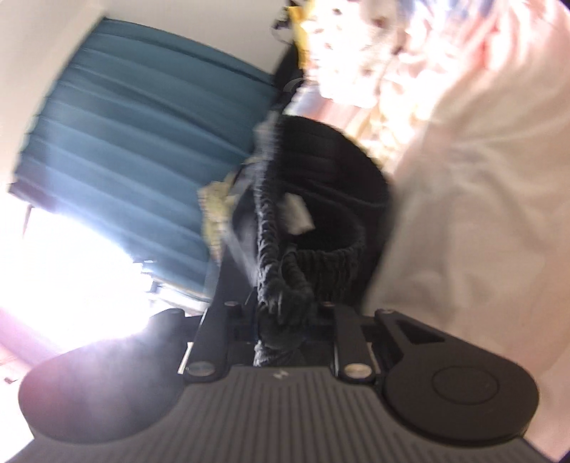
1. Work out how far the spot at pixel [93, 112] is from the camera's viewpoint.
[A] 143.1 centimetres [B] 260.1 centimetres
[A] 143.1 centimetres
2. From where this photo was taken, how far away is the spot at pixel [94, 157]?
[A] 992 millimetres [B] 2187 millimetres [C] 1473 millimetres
[C] 1473 millimetres
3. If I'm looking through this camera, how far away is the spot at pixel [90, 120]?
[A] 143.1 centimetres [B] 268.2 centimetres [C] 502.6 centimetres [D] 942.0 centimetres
[A] 143.1 centimetres
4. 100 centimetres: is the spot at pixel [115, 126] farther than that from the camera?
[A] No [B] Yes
[B] Yes
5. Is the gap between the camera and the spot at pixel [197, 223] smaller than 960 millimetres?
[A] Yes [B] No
[B] No
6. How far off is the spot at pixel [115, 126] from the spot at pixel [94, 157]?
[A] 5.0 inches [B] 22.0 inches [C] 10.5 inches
[C] 10.5 inches
